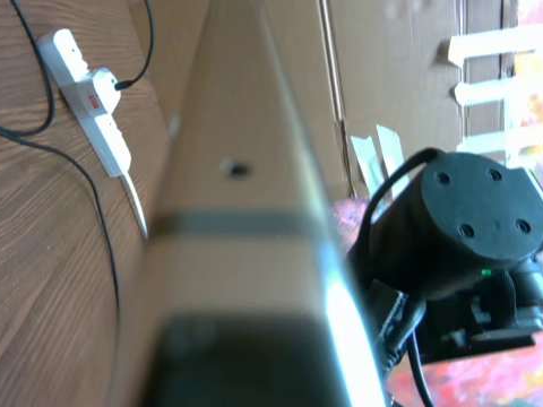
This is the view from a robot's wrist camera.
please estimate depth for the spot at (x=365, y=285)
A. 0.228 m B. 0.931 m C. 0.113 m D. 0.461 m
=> A
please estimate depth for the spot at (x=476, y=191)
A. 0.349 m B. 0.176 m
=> B
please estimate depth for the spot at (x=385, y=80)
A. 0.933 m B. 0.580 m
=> A
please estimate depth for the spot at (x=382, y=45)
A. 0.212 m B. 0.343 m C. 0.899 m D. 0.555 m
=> C
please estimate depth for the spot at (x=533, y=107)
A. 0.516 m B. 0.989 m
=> B
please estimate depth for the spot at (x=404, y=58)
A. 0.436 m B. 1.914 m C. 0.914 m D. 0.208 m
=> C
